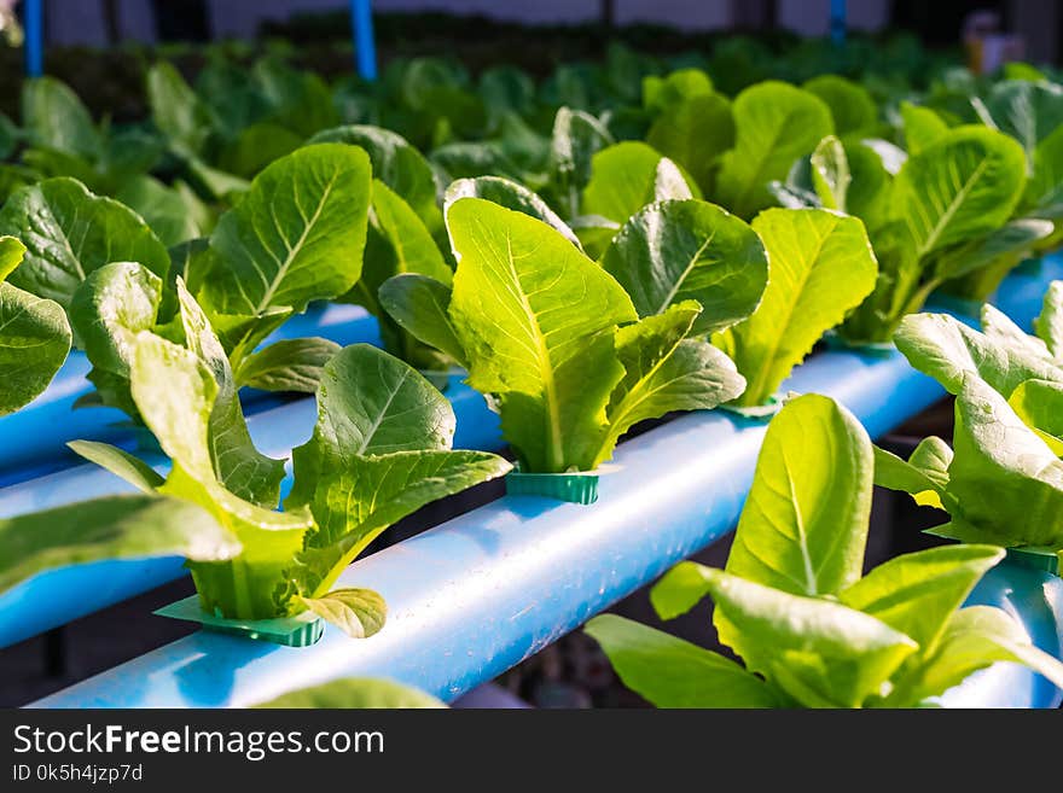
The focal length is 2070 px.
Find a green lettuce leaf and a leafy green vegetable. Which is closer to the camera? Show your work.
Green lettuce leaf: at (799, 293), depth ≈ 102.9 cm
Leafy green vegetable: at (243, 484), depth ≈ 80.8 cm
Compare the depths: 80.8 < 102.9
Answer: leafy green vegetable
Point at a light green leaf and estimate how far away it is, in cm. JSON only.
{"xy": [198, 483], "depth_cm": 72.0}
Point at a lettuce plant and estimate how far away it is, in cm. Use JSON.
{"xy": [558, 339], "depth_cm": 88.1}
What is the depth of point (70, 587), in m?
0.86
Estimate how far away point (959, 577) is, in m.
0.70
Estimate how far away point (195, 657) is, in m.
0.76
